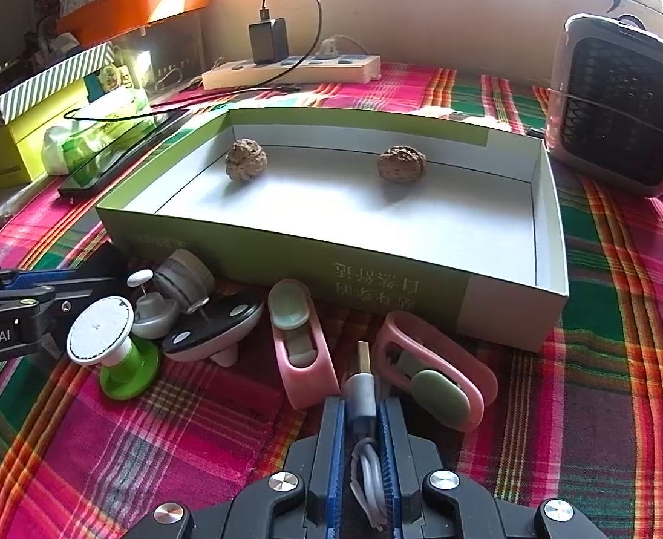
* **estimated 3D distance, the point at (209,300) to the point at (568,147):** 270 millimetres
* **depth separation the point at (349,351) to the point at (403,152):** 68 millimetres
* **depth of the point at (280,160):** 270 millimetres
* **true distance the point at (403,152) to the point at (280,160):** 98 millimetres
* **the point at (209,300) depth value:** 161 millimetres
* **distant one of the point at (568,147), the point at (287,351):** the point at (568,147)
